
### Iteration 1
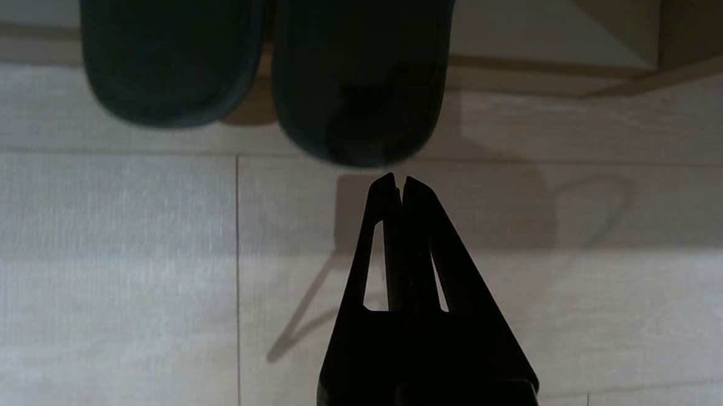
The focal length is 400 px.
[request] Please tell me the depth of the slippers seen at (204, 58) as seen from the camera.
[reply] Maybe 16.5 cm.
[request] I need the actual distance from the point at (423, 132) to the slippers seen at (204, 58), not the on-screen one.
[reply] They're about 9.8 cm apart.

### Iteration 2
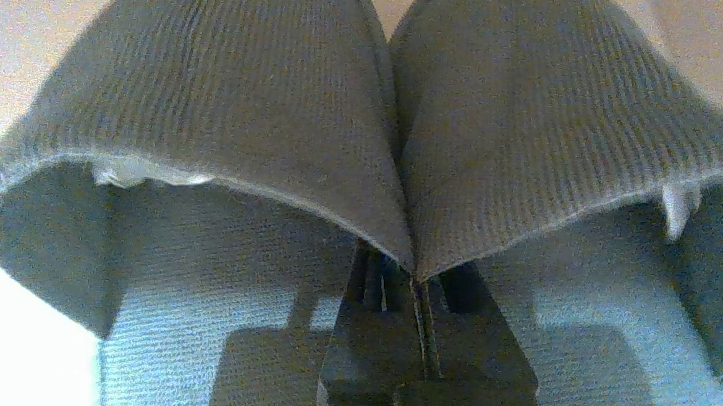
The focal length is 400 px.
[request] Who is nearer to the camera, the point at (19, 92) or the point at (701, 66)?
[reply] The point at (19, 92) is nearer the lens.

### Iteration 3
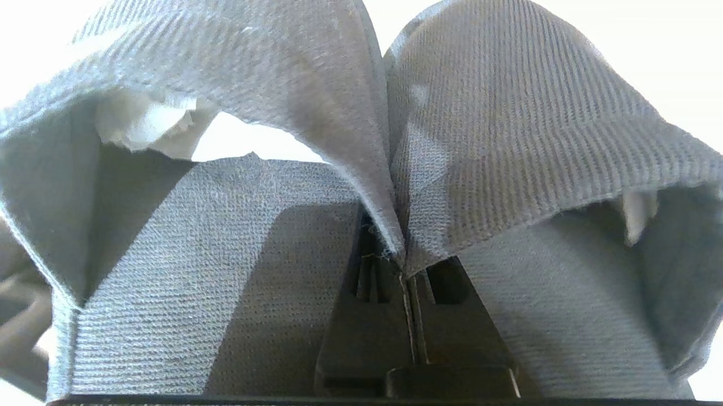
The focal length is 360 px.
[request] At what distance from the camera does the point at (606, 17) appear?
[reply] The camera is 37.1 cm from the point at (606, 17).
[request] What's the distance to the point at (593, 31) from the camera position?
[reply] Depth: 37.3 cm.

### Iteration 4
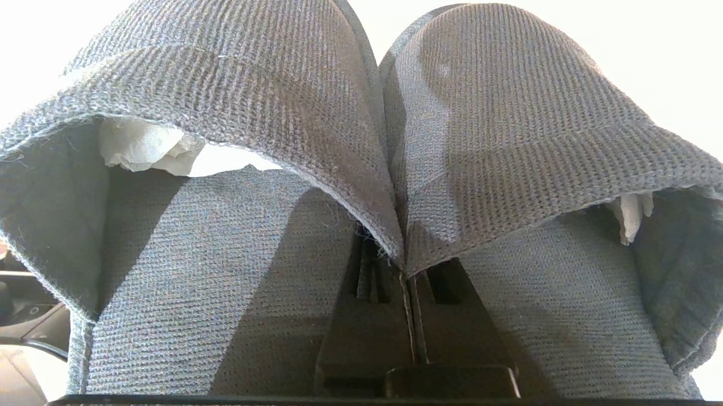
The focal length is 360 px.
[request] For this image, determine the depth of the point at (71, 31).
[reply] It's 38.1 cm away.
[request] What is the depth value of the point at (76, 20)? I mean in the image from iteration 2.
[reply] Its depth is about 19.7 cm.
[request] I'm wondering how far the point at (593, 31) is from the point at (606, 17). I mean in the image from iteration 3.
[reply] approx 1.9 cm
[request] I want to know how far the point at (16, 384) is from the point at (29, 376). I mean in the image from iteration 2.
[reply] approx 0.4 cm
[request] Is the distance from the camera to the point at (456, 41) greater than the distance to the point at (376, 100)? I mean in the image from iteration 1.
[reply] yes
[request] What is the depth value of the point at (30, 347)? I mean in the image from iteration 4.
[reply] The point at (30, 347) sits about 23.0 cm away.
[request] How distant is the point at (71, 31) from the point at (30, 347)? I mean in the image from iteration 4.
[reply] About 32.9 cm apart.
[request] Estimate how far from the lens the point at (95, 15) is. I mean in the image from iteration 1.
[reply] The point at (95, 15) sits about 15.7 cm away.
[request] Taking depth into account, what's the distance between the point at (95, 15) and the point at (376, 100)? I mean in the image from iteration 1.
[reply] My estimate is 11.6 cm.
